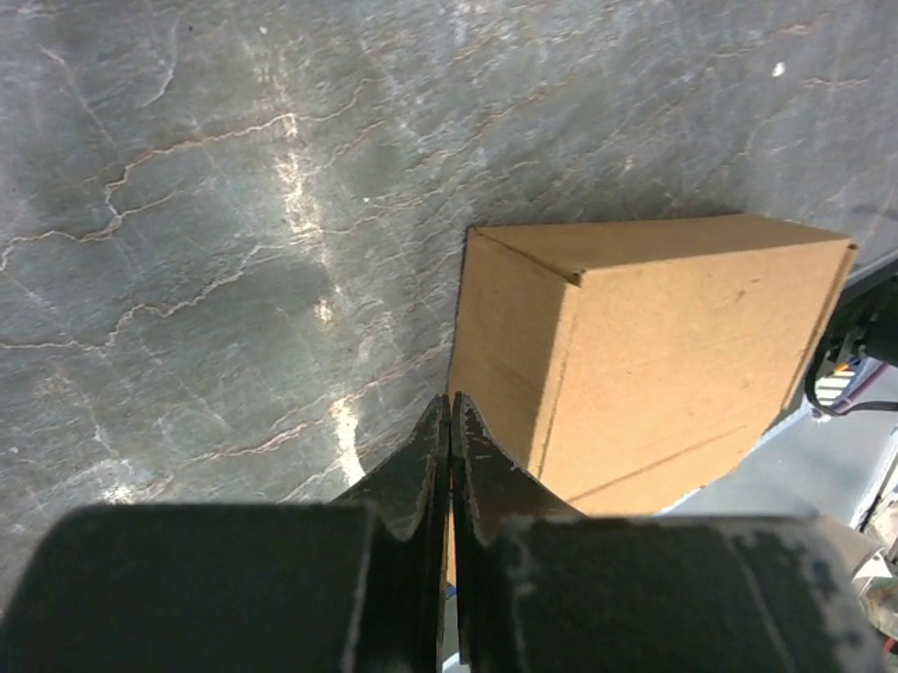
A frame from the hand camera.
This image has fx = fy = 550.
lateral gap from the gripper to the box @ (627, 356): right: 6 cm
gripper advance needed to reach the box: 3 cm
